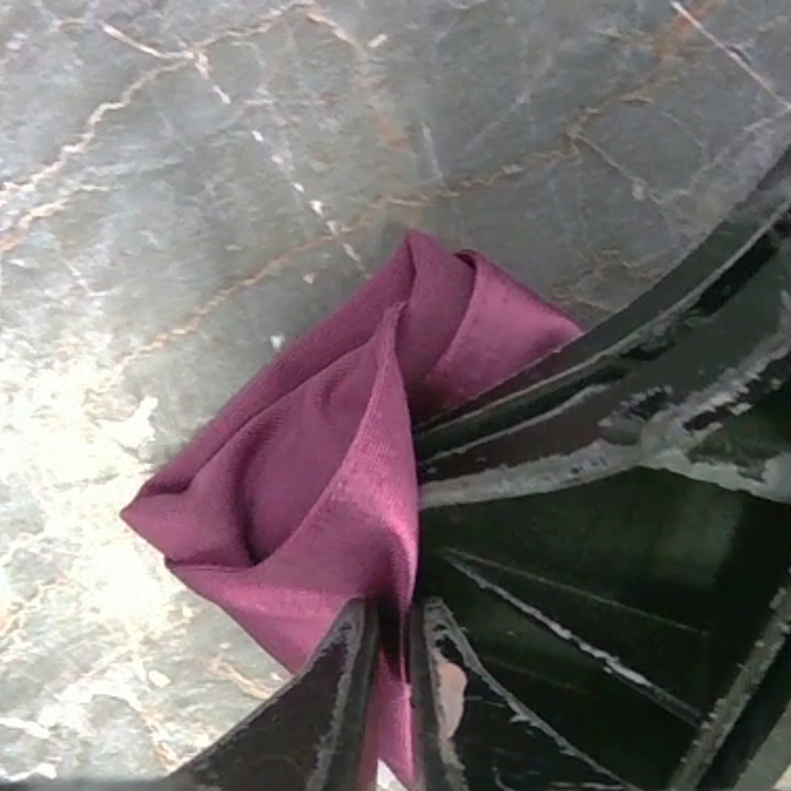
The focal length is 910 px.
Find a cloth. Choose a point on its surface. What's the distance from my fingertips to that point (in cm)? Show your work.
Where the fingertips would meet: at (392, 620), depth ~ 14.9 cm
Cloth: at (275, 512), depth ~ 14.9 cm
Ahead = object depth - fingertip depth = 14.9 - 14.9 = 0.0 cm
Right of the fingertips ~ -1.9 cm
Down from the fingertips ~ -1.7 cm
Total distance = sqrt(ahead**2 + right**2 + down**2) = sqrt(0.0**2 + (-1.9)**2 + (-1.7)**2) = 2.5 cm
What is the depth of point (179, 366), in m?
0.17
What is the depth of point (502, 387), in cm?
14.1
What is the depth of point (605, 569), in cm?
12.8
